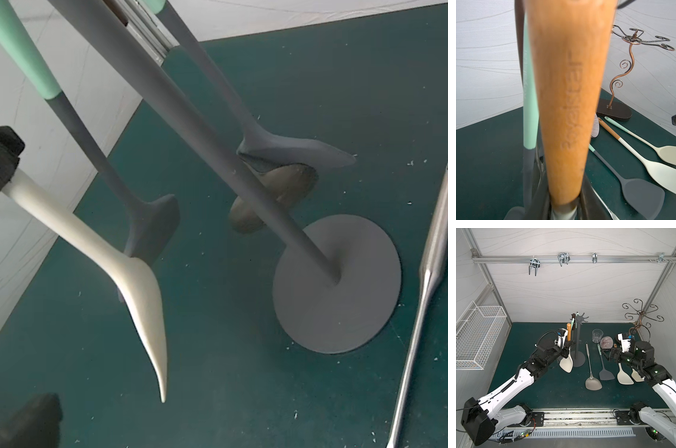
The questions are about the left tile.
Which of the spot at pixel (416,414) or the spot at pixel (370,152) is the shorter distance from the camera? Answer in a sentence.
Comparing the spot at pixel (416,414) and the spot at pixel (370,152), the smaller distance from the camera belongs to the spot at pixel (416,414).

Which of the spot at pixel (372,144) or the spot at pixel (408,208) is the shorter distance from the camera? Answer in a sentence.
Comparing the spot at pixel (372,144) and the spot at pixel (408,208), the smaller distance from the camera belongs to the spot at pixel (408,208).

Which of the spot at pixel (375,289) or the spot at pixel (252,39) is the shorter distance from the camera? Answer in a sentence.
Comparing the spot at pixel (375,289) and the spot at pixel (252,39), the smaller distance from the camera belongs to the spot at pixel (375,289).

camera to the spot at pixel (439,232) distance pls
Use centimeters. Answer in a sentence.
The spot at pixel (439,232) is at a depth of 36 cm.

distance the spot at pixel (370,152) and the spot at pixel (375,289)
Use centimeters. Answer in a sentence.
In the real scene, the spot at pixel (370,152) and the spot at pixel (375,289) are separated by 16 cm, point to point.

